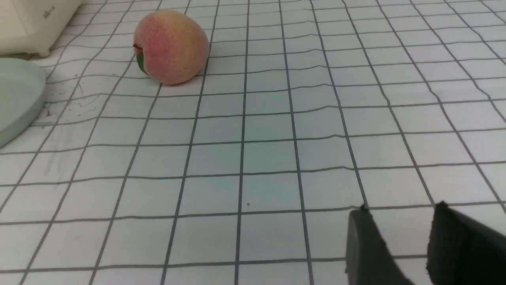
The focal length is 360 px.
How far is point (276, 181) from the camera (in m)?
0.29
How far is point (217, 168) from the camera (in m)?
0.31
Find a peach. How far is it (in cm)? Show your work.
Location: (170, 46)
Edge pixels: (152, 78), (188, 17)
Size in the image = sqrt((188 - 152)^2 + (78 - 17)^2) = 71 px
True size ≈ 7.5 cm
Depth = focal length * true size / size in the image = 360 * 7.5 / 71 = 38.0 cm
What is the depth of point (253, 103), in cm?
37.2
